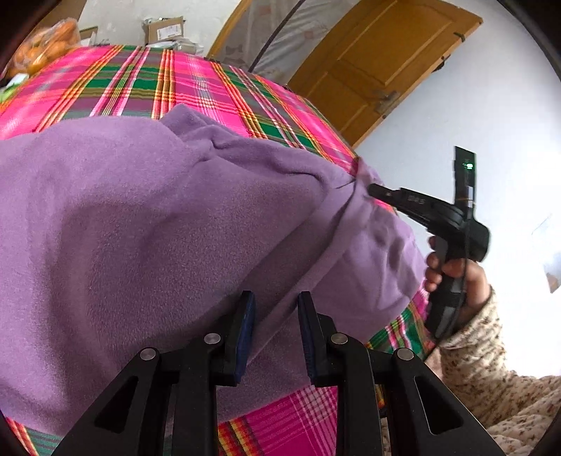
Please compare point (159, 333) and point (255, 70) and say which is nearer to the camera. Point (159, 333)
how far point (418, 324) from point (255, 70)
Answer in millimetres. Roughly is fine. 1952 millimetres
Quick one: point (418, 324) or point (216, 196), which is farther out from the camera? Point (418, 324)
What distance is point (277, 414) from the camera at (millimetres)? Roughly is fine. 101 millimetres
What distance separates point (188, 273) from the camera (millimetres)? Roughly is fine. 99 millimetres
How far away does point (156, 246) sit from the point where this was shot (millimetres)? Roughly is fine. 94 millimetres
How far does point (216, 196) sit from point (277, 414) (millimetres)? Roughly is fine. 138 millimetres
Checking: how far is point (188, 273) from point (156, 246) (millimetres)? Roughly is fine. 21 millimetres
